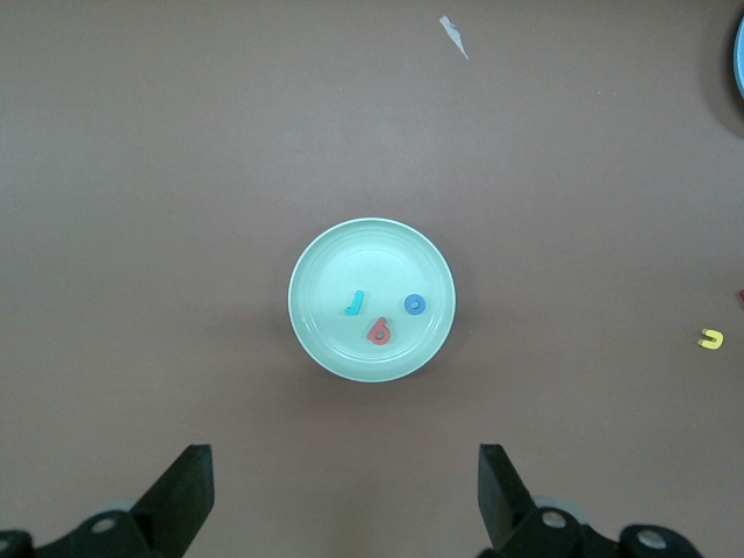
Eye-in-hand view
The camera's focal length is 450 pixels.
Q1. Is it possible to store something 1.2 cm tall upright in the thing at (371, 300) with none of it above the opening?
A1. yes

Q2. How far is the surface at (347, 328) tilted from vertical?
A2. roughly 87°

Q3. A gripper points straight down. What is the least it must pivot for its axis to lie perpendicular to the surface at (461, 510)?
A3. roughly 0°

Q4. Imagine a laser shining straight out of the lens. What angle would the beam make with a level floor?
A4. roughly 82°

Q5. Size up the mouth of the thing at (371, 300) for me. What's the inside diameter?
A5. roughly 18.6 cm

